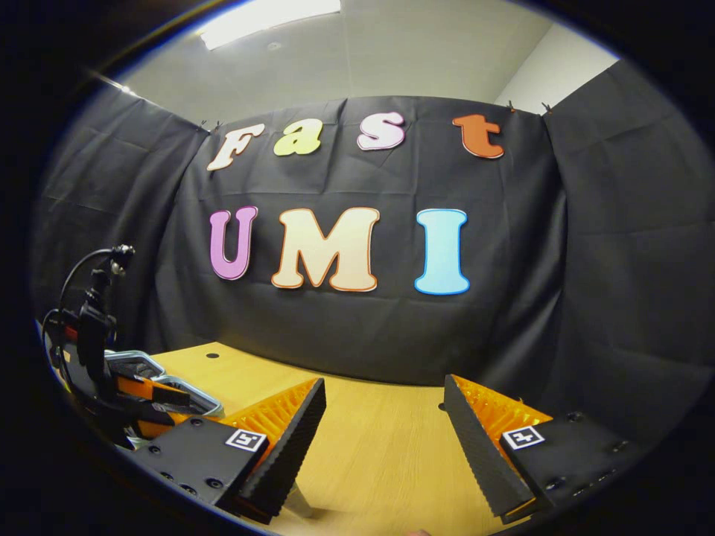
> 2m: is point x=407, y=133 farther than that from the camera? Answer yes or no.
no
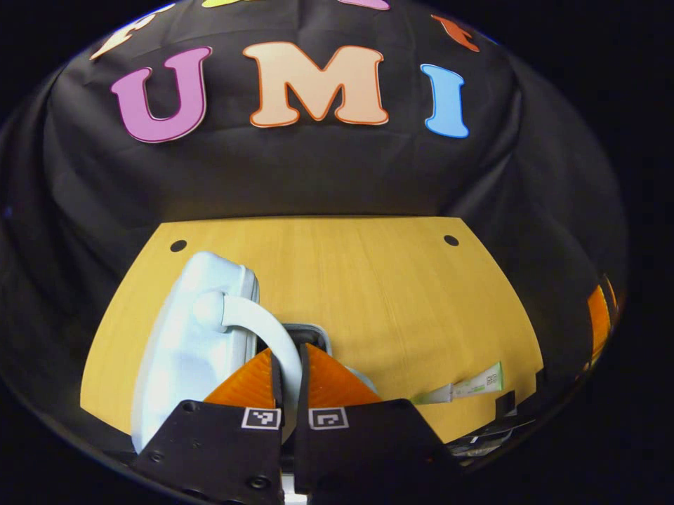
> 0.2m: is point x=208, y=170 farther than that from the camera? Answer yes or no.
yes
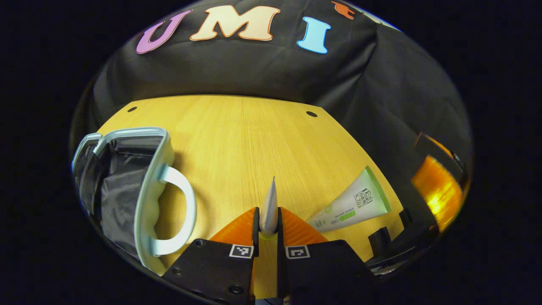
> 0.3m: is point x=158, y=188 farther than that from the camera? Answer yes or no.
no
